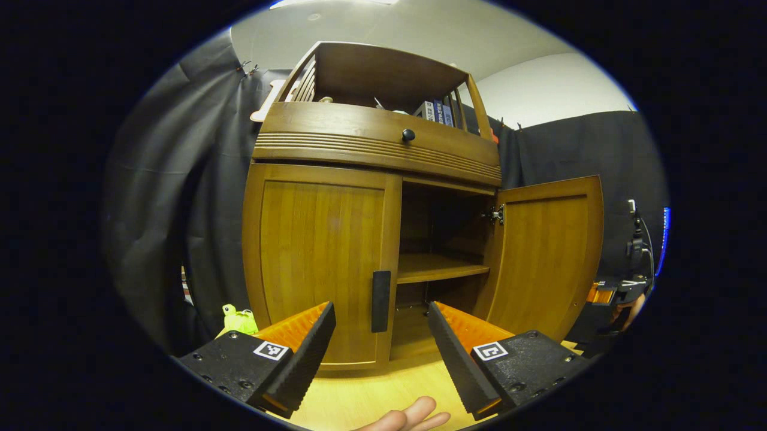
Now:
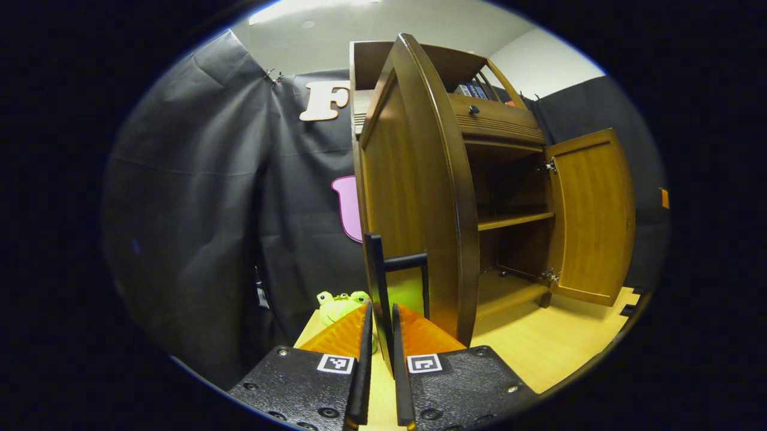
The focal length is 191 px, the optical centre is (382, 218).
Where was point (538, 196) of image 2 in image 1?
[478, 244]
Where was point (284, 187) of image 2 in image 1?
[219, 188]
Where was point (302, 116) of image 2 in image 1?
[252, 116]
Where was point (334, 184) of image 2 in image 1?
hidden
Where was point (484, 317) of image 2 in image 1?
[386, 360]
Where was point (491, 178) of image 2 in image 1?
[433, 211]
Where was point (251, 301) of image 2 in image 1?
[176, 296]
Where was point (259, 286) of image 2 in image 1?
[184, 283]
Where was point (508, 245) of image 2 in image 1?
[436, 285]
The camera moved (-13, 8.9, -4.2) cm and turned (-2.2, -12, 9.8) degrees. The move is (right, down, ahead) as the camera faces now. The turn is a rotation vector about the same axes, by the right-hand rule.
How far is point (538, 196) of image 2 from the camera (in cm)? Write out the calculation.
Same point in image 1: (478, 244)
Lens distortion: too large to triangulate
Estimated depth ~ 44.8 cm
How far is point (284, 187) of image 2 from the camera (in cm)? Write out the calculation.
Same point in image 1: (219, 188)
Lens distortion: too large to triangulate
Estimated depth ~ 69.5 cm
